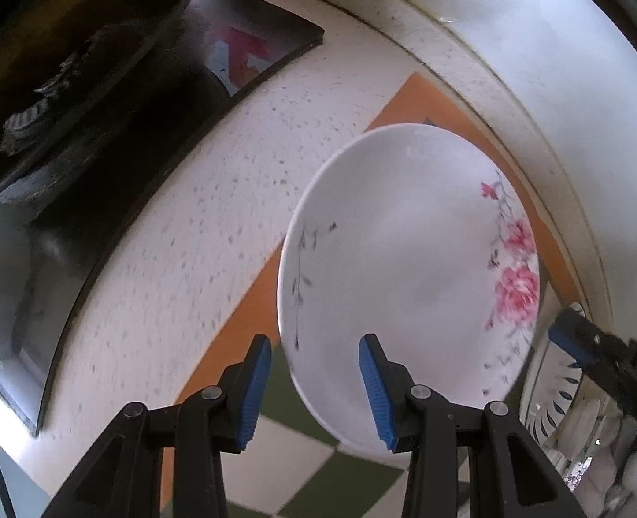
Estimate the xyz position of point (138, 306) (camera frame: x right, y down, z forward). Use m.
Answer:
(-0.089, 0.023, 0.111)

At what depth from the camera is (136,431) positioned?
4.9 centimetres

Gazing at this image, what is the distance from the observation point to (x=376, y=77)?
158mm

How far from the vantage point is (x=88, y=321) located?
0.104m

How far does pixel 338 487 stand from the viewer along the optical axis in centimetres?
12.6

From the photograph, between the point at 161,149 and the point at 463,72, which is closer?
the point at 161,149

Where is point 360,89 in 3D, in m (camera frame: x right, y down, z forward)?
(0.028, -0.112, 0.152)

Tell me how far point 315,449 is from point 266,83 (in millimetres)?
215

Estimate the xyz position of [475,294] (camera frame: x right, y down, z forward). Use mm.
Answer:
(108, 23, 163)

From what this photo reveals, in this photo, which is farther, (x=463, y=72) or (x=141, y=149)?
(x=463, y=72)

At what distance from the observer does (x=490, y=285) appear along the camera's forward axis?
165 mm

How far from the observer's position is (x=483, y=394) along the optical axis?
138 millimetres

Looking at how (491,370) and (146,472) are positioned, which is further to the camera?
(491,370)

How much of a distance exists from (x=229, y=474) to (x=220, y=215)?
0.141m

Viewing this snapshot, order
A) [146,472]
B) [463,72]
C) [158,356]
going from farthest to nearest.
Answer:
1. [463,72]
2. [158,356]
3. [146,472]

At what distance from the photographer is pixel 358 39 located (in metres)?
0.160

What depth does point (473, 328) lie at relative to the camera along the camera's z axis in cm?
15.9

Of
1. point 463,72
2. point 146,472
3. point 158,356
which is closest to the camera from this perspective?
point 146,472

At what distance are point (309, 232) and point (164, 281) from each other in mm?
73

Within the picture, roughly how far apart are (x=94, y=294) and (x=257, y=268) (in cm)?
9.2

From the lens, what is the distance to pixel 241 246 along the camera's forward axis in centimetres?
12.6

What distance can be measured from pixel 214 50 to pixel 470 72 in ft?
0.668

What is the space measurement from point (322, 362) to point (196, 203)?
0.100 metres
